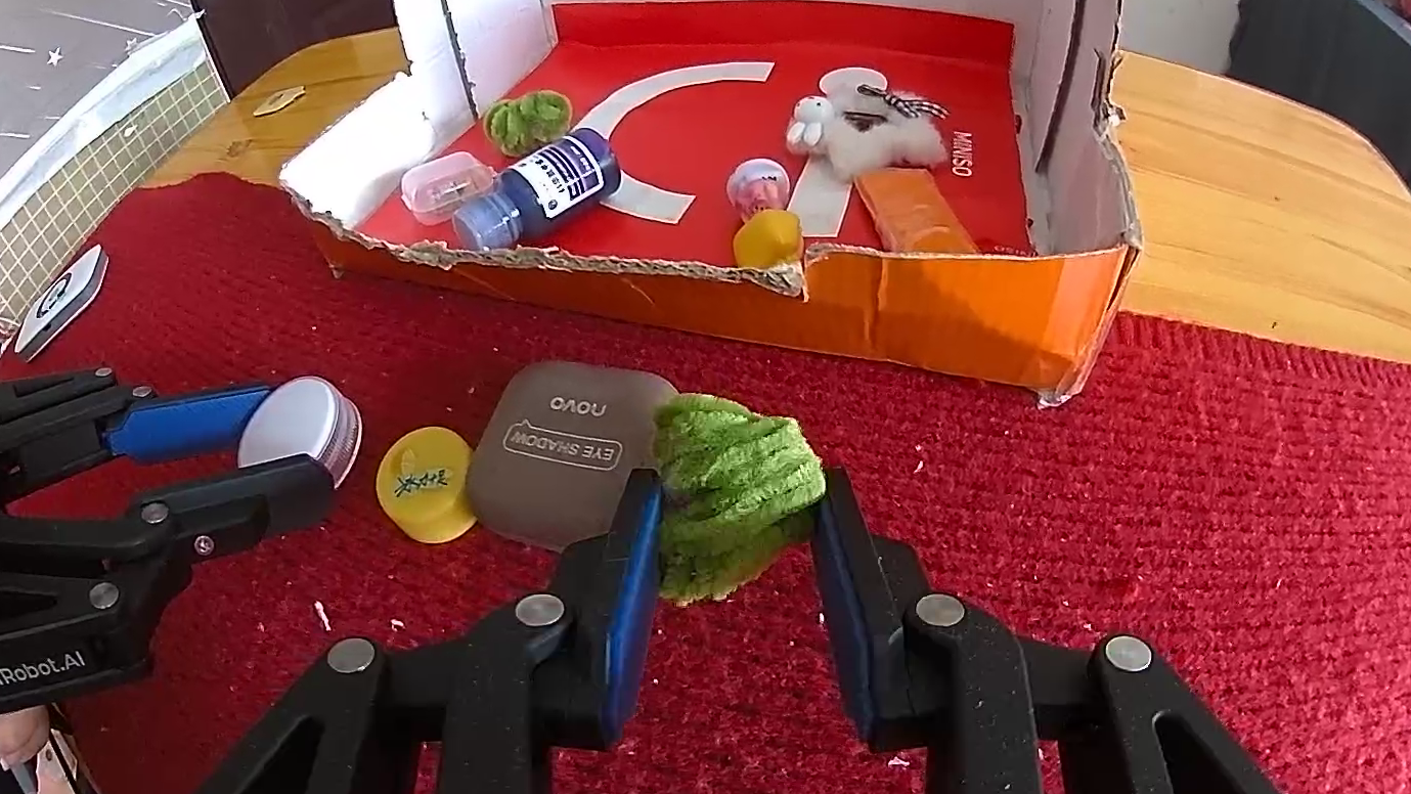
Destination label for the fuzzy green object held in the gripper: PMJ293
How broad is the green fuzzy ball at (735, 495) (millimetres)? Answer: about 28 mm
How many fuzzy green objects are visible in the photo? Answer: Two
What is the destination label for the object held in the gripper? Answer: PMJ293
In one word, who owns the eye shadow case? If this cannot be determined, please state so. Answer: Unknown
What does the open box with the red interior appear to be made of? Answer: Cardboard
